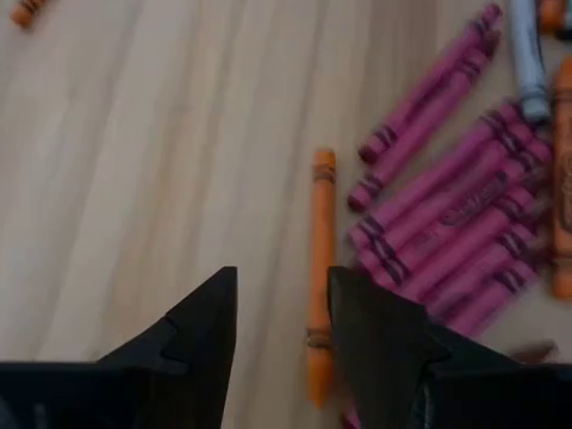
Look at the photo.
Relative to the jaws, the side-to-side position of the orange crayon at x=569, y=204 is 95 mm right.
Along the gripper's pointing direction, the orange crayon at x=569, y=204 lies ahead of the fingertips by 25 mm.
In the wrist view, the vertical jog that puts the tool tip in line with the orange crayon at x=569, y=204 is 16 mm up.
